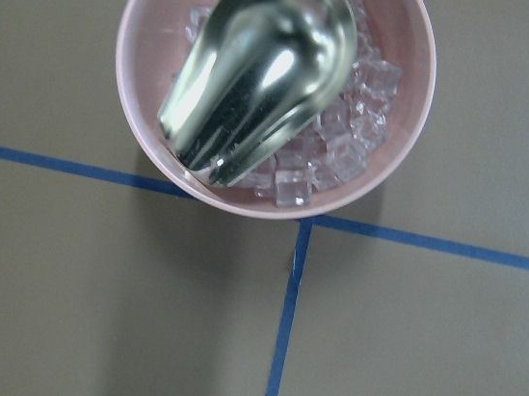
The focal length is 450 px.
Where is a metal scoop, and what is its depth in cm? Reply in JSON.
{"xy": [268, 63], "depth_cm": 29.3}
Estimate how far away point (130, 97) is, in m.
0.29
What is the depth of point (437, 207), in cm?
36.6
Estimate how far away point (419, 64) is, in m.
0.29
